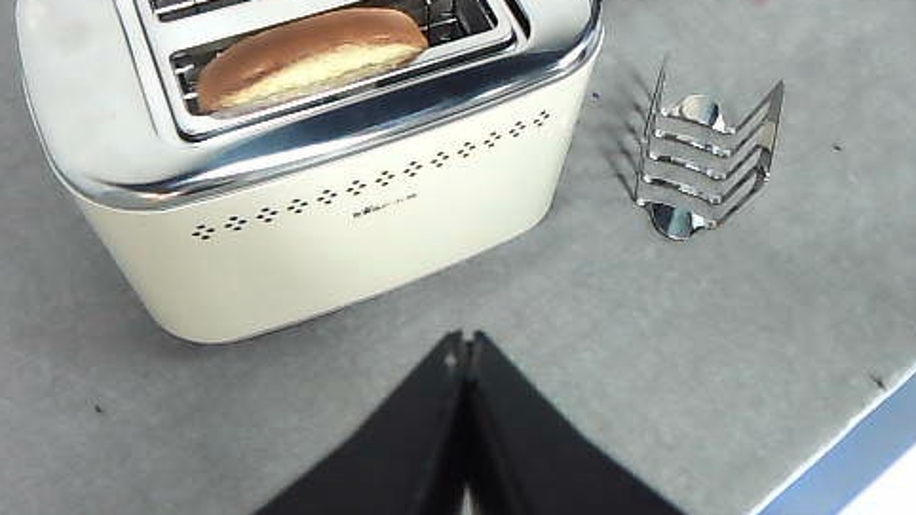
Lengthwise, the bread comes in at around 94 mm.
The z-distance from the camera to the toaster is 366 mm.
